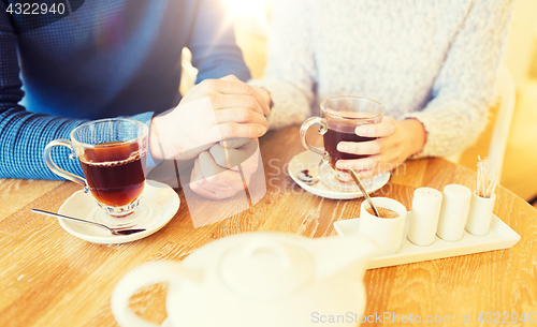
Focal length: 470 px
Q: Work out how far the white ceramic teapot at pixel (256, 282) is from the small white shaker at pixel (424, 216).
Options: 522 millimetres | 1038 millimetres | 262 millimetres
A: 262 millimetres
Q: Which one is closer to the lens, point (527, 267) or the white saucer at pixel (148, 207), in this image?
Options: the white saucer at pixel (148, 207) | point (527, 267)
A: point (527, 267)
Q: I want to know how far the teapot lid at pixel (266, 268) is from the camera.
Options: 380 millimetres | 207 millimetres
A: 380 millimetres
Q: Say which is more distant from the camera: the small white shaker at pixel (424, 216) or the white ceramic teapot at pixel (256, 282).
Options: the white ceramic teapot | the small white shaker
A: the small white shaker
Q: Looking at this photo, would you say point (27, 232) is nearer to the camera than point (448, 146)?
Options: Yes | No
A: Yes
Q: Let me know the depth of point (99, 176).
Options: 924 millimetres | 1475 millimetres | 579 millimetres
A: 579 millimetres
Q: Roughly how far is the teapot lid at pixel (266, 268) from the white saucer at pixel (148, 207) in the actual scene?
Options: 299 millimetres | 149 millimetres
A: 299 millimetres
